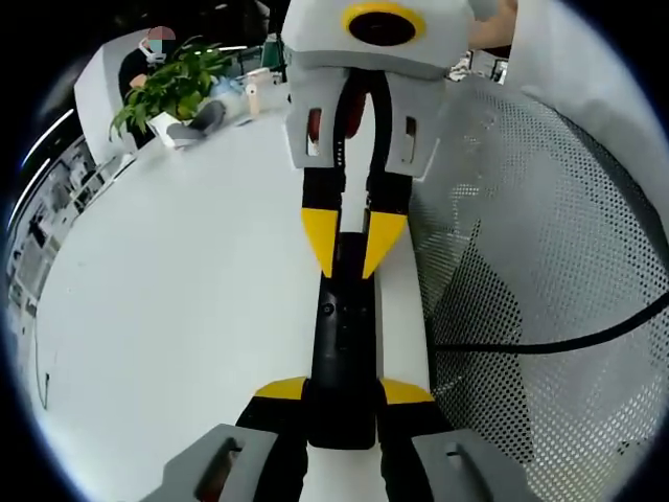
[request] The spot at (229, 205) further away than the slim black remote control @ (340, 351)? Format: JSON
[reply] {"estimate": true}
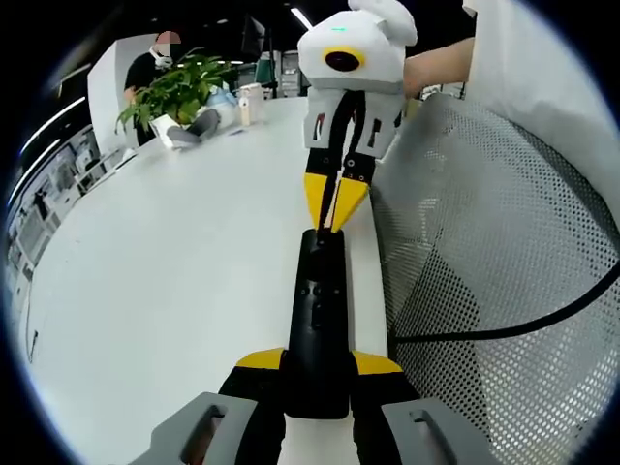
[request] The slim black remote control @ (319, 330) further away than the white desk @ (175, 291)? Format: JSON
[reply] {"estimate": false}
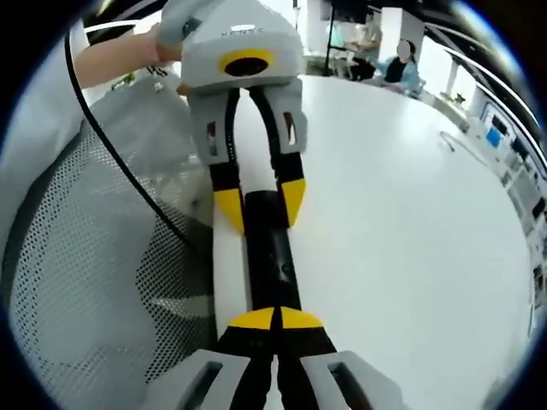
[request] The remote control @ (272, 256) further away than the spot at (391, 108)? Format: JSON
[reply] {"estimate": false}
